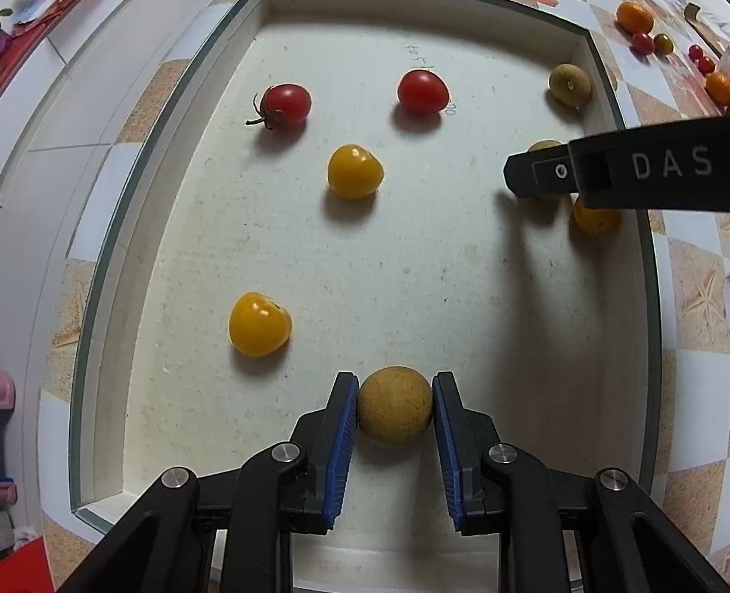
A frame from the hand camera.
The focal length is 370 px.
Query: What's the distance from my viewpoint to the point at (530,7) in cm? Answer in a sentence.
Result: Its depth is about 15.6 centimetres.
Query: What's the distance from my viewpoint to the point at (319,549) in cm? Answer in a sentence.
Result: Its depth is about 11.6 centimetres.
Query: What's the distance from my viewpoint to the point at (359,181) in cm? Answer in a sentence.
Result: Its depth is about 13.4 centimetres.
